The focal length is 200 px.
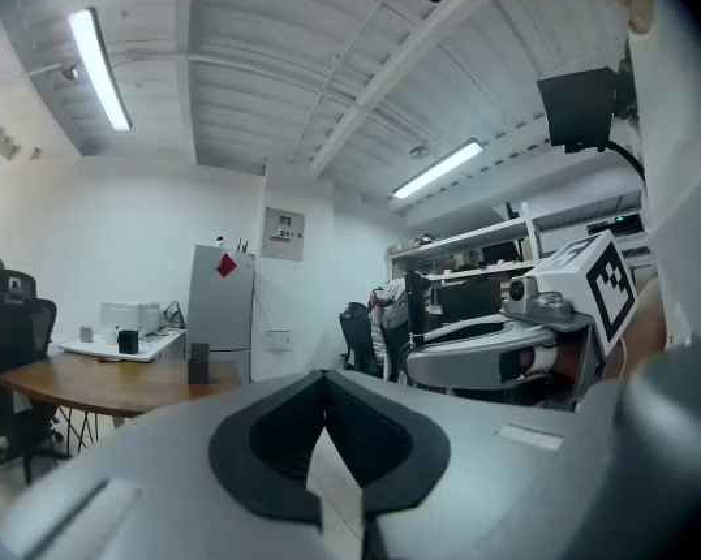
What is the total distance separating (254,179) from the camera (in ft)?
7.19

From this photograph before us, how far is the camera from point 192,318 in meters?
1.19

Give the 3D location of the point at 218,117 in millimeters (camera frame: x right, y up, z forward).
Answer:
(-1320, 1710, 1405)

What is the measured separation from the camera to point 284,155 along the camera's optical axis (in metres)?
2.18

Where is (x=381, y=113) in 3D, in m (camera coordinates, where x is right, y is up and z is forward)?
(0.353, 1.669, 1.638)

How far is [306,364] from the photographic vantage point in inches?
82.77

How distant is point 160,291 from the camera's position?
150.5 cm

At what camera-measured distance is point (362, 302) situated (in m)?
2.89

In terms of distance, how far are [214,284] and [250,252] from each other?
0.86 m

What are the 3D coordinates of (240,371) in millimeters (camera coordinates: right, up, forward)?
(-908, -786, 1408)

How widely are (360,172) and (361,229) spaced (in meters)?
0.86

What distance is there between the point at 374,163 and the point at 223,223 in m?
2.10

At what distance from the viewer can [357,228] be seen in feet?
9.85

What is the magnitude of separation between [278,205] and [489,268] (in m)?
2.47

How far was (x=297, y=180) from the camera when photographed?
7.496 feet

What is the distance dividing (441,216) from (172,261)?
3.87 metres

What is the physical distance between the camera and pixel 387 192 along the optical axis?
10.407 ft

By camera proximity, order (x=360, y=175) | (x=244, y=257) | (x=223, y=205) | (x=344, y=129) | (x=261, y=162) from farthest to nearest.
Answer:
1. (x=360, y=175)
2. (x=261, y=162)
3. (x=223, y=205)
4. (x=344, y=129)
5. (x=244, y=257)

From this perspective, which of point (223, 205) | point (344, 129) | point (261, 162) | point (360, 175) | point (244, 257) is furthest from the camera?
point (360, 175)

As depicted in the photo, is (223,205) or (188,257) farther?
(223,205)

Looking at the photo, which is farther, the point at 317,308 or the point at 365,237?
the point at 365,237

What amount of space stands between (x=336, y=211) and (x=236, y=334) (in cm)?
215.3

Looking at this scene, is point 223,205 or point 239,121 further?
point 223,205
